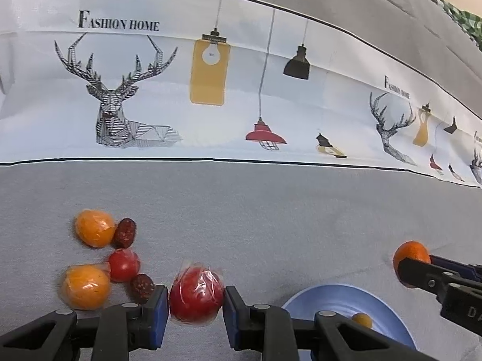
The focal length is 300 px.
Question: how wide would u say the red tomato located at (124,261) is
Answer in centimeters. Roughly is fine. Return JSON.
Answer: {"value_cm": 3}

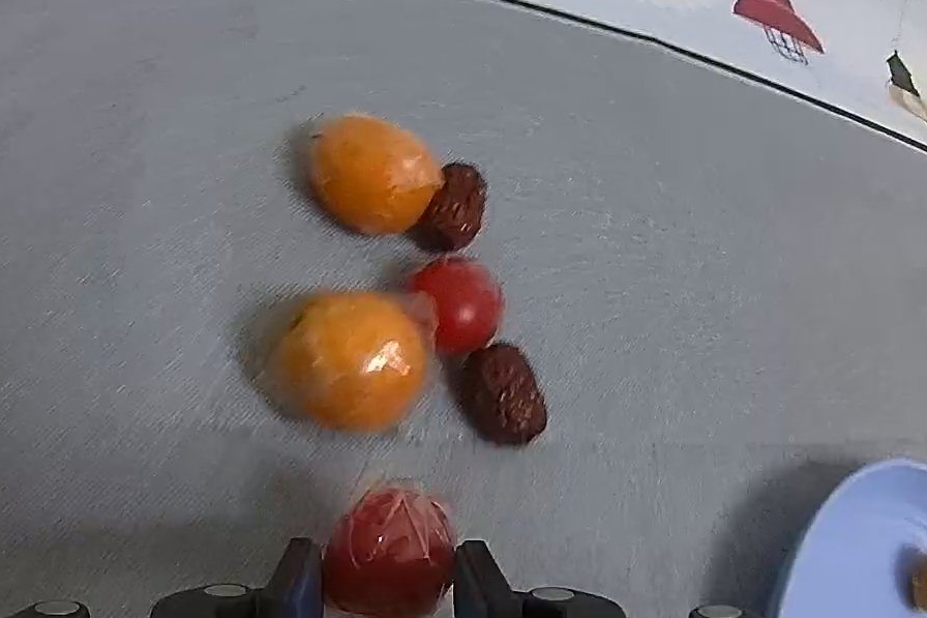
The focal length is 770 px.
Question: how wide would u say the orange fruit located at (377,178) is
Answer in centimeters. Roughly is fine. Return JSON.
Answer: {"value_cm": 4}

